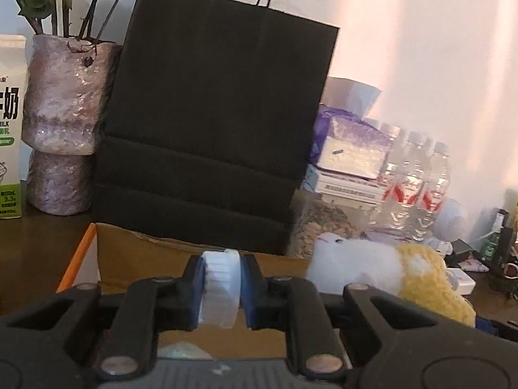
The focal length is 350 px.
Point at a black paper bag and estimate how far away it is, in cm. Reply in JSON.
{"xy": [212, 123], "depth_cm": 42.4}
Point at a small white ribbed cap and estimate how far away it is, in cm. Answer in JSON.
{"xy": [221, 294], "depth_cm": 13.4}
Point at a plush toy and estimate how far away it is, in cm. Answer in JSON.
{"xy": [380, 268], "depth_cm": 20.6}
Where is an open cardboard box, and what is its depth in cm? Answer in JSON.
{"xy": [142, 258], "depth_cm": 34.2}
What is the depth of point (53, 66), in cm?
37.5
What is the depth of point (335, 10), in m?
0.491
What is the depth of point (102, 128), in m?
0.431
